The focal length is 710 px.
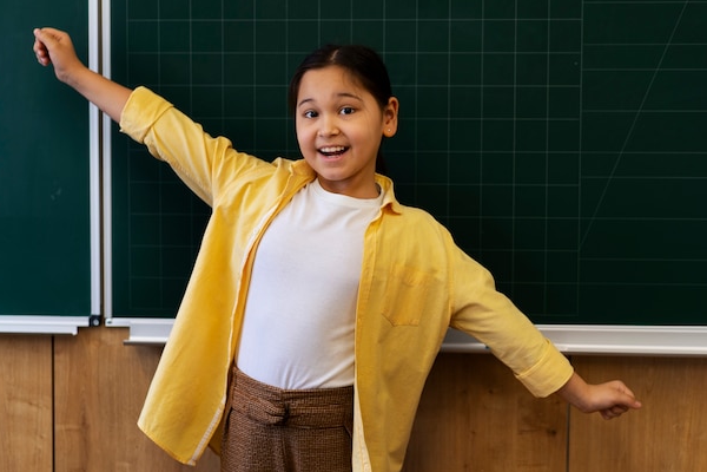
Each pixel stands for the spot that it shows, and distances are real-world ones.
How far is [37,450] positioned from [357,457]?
929 mm

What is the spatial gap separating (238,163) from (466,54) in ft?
1.96

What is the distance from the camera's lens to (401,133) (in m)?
1.71

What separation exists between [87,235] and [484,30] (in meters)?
1.08

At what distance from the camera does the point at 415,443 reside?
1.81m

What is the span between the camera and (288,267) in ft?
4.68

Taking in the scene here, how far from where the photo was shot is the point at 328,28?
1690 millimetres

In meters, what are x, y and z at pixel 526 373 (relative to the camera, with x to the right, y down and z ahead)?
(0.36, 0.29, 1.48)

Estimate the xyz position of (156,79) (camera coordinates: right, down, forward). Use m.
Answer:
(-0.48, -0.38, 1.72)

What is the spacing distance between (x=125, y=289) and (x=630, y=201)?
124 centimetres

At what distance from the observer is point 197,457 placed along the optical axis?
5.04 ft

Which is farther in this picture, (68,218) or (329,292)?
(68,218)

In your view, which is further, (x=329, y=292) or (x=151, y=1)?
(x=151, y=1)

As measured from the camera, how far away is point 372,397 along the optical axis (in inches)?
57.1

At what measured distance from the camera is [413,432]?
1814 millimetres

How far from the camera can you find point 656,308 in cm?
172

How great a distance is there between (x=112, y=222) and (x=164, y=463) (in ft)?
2.07

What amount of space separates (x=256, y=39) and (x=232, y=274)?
1.89 ft

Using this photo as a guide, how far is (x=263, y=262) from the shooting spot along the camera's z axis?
145 centimetres

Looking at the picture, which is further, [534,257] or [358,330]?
[534,257]

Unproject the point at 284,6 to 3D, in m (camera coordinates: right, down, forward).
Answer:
(-0.16, -0.54, 1.69)
